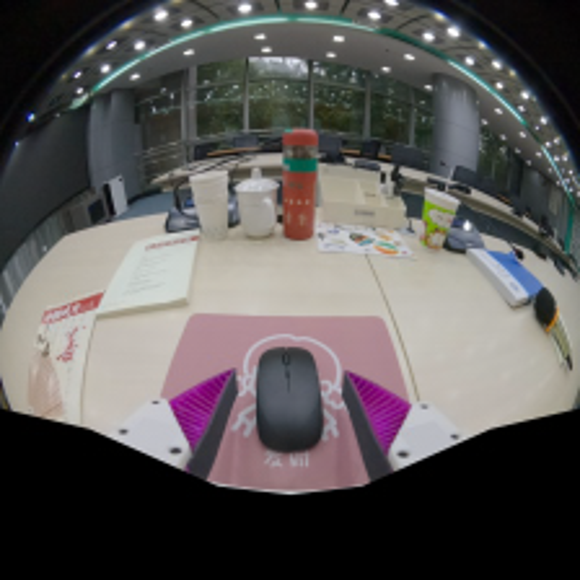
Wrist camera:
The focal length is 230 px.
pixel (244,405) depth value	0.196 m
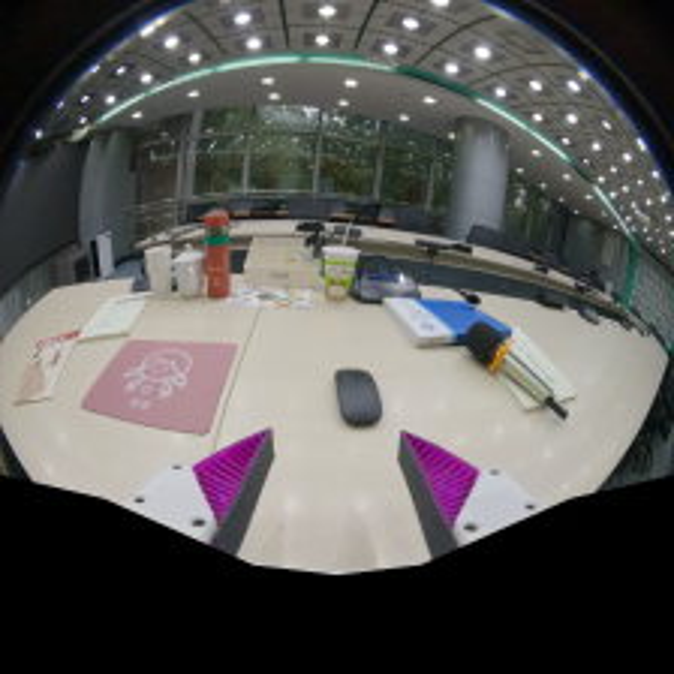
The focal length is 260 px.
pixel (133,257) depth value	3.995 m
